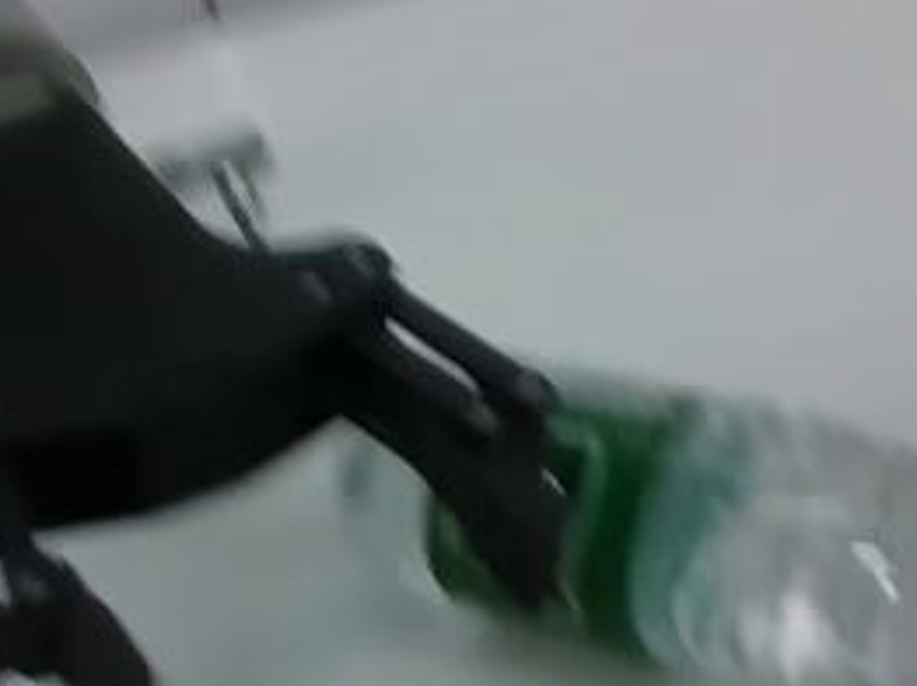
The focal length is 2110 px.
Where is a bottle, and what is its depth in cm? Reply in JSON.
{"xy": [757, 551], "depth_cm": 43.4}
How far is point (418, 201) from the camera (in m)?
0.672
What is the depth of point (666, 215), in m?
0.631
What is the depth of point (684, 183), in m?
0.645
